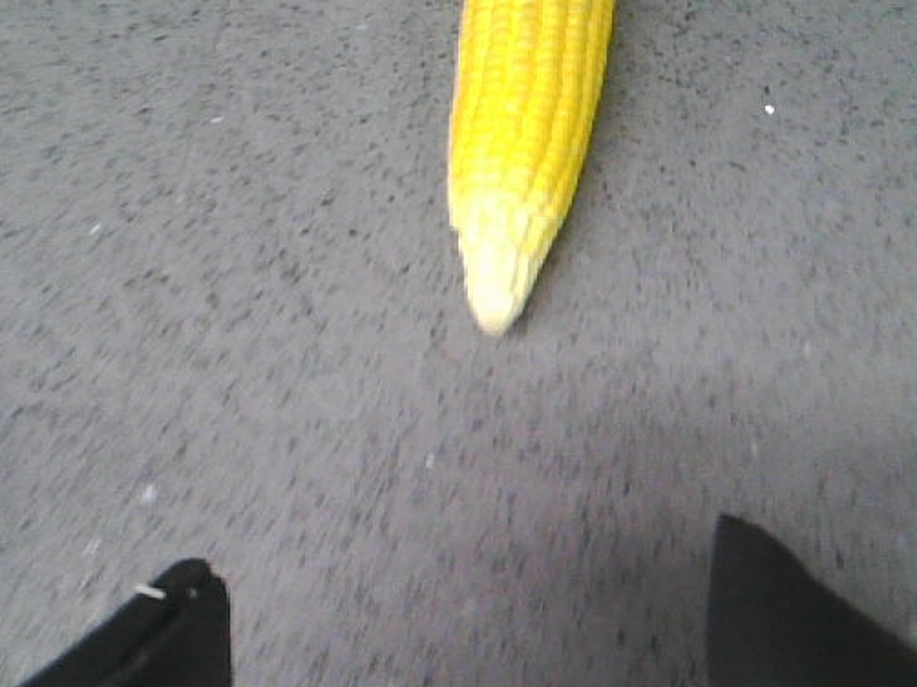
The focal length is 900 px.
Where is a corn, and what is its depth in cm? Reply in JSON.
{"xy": [539, 10], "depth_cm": 27.6}
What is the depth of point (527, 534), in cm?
26.7
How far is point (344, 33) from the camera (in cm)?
32.7
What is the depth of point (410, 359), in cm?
28.5
